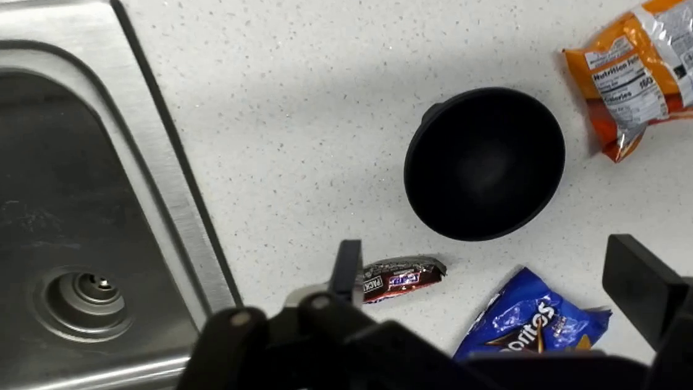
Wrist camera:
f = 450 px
[request] How far does the camera sit from the packet at pixel [649, 72]? In centimetres, please.
[reply] 32.3 centimeters
[request] how wide the black bowl at pixel [487, 148] is? In centimetres, please.
[reply] 11.8 centimeters
[request] What's the distance to the black bowl at pixel [487, 148] from the camera position? In centimetres, please.
[reply] 35.2 centimeters
